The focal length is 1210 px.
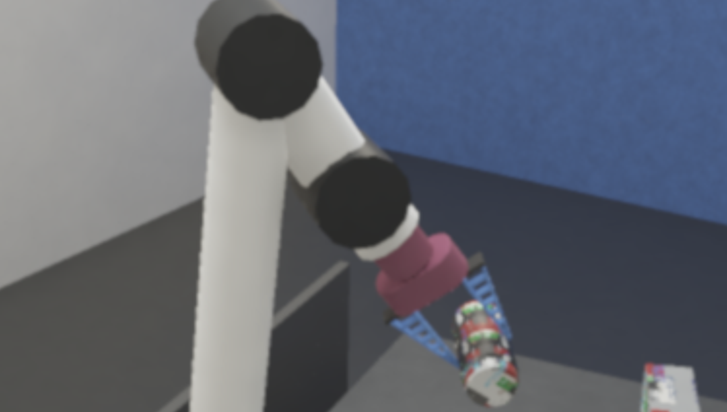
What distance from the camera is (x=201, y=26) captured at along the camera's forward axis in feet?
3.723

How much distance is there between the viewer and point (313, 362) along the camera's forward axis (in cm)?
211.6

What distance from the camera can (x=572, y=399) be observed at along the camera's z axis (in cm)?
195.4

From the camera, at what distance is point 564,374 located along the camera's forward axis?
2033 mm
